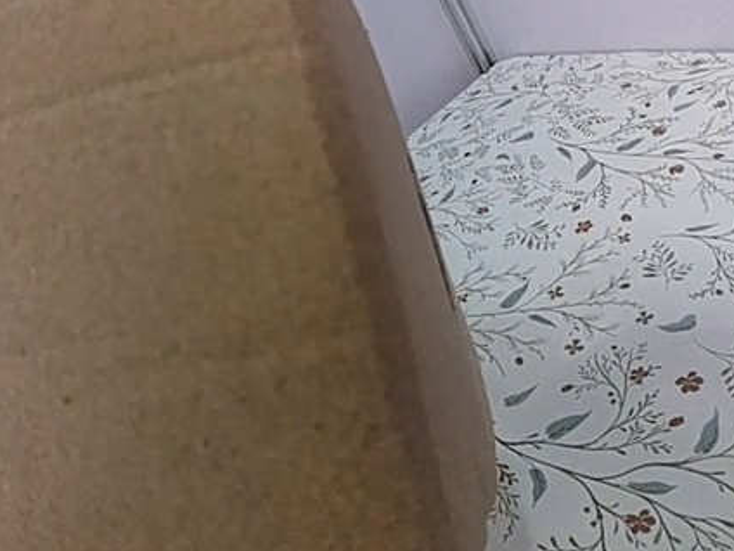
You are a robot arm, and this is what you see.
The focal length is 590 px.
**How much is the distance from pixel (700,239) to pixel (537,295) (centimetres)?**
13.9 centimetres.

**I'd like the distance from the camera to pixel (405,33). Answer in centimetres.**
86.3 centimetres.

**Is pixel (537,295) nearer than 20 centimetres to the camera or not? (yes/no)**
No.

